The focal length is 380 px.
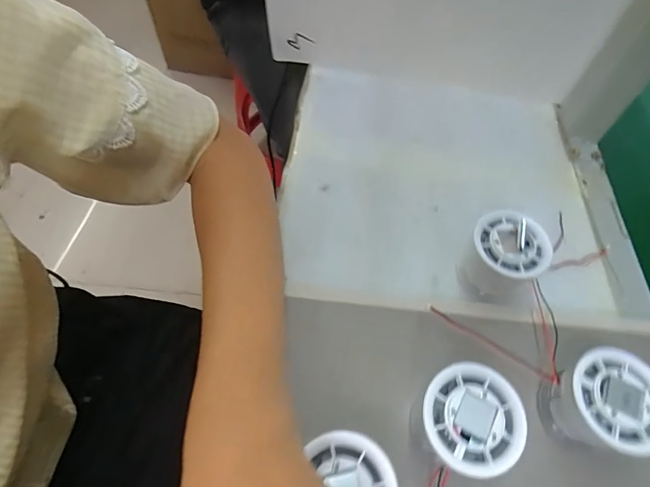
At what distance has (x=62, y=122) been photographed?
0.225 metres

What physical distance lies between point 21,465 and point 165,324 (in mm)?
164

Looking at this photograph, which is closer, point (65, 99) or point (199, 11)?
point (65, 99)

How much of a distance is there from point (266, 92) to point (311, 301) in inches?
28.07

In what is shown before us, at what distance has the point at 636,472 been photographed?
0.758 feet

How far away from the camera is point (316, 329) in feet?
0.913

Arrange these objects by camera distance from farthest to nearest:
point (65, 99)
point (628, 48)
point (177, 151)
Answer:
point (628, 48) > point (177, 151) > point (65, 99)

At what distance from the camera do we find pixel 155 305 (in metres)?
0.492

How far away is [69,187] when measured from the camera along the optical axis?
304 millimetres

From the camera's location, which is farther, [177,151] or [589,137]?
[589,137]

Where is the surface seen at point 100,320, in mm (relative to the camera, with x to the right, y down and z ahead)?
(-243, 85, 445)

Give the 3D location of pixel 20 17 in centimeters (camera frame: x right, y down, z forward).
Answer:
(-14.1, -10.6, 19.3)

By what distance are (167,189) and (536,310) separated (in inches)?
11.75

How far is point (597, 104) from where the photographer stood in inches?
14.77

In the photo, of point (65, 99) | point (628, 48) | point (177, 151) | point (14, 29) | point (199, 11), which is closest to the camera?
point (14, 29)

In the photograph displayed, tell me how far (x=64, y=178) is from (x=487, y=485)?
35.6cm

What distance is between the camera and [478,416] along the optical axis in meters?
0.208

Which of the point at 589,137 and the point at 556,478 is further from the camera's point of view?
the point at 589,137

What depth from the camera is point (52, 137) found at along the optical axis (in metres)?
0.225

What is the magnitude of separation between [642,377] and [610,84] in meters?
0.296

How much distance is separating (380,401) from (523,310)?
0.453 ft

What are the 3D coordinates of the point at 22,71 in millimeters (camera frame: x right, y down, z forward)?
(-143, -82, 197)

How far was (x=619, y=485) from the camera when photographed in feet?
0.750
